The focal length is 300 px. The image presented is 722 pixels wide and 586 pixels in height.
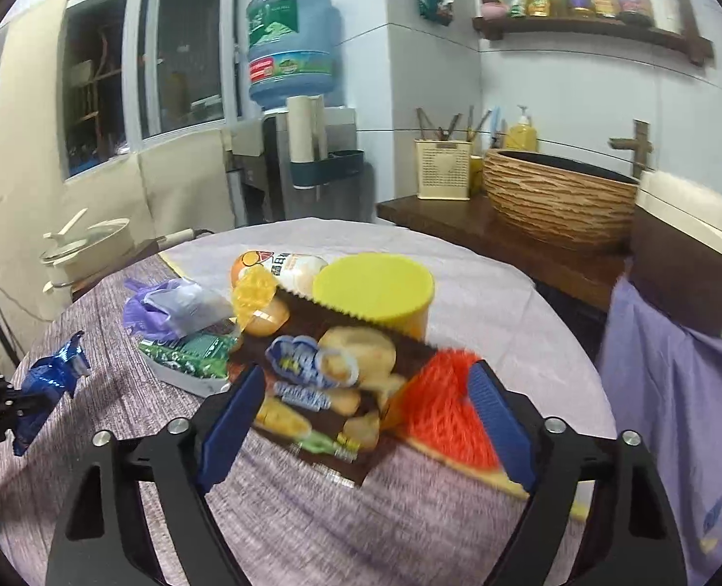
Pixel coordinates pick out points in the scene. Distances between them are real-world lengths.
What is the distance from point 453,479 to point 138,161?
1097mm

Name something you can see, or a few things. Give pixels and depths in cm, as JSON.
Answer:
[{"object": "chip bag", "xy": [327, 388], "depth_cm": 15.3}]

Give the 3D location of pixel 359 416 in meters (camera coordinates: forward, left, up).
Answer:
(0.159, 0.001, -0.069)

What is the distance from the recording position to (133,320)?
0.713 ft

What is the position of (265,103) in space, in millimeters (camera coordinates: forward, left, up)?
(722, 285, 553)

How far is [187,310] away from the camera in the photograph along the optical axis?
0.212 m

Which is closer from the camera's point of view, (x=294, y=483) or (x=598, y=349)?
(x=294, y=483)

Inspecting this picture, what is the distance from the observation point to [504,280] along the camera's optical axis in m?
0.361

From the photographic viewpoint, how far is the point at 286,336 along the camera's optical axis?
14.0 cm

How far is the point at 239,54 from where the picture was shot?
0.751m

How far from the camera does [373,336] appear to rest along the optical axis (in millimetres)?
135

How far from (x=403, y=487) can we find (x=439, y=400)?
64 mm

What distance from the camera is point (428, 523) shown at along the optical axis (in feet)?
0.460

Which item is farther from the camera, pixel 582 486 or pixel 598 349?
pixel 598 349

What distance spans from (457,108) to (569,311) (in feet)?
2.217

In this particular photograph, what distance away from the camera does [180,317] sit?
0.209 metres

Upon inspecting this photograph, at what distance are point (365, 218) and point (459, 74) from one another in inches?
21.63
